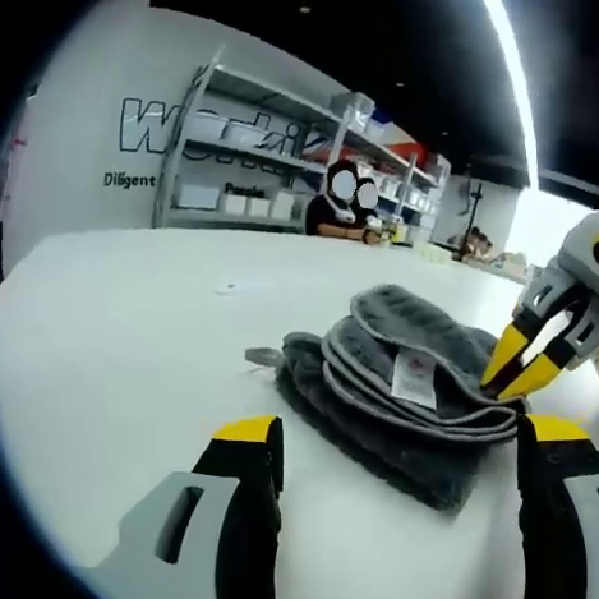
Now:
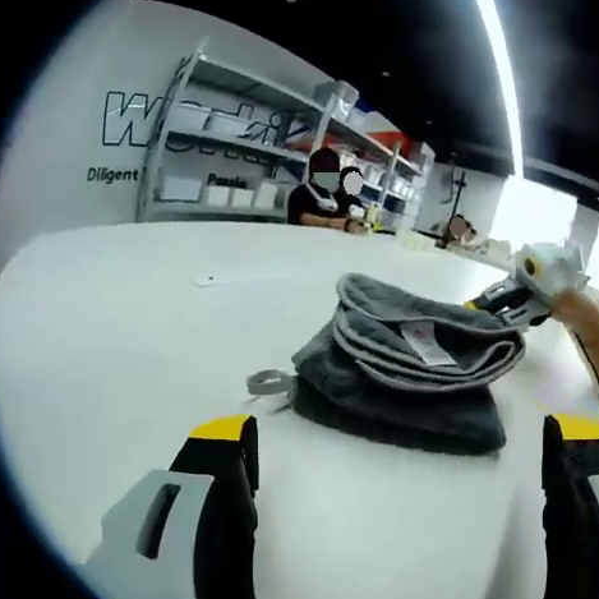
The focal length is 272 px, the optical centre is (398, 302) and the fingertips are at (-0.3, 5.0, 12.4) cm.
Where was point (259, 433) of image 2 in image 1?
[284, 435]
